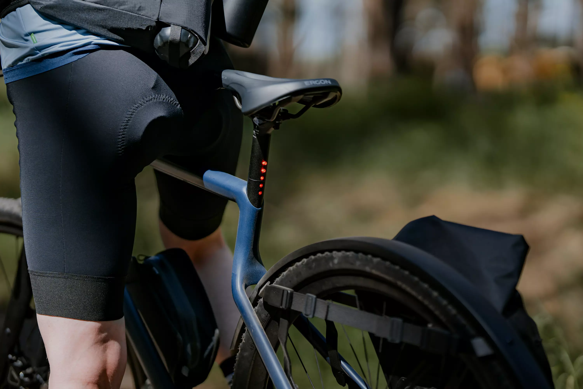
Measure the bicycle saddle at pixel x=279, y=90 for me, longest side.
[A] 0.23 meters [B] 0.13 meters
[A]
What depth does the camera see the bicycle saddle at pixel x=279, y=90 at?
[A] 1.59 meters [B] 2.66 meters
[A]
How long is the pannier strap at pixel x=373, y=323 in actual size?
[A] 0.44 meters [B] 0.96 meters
[A]
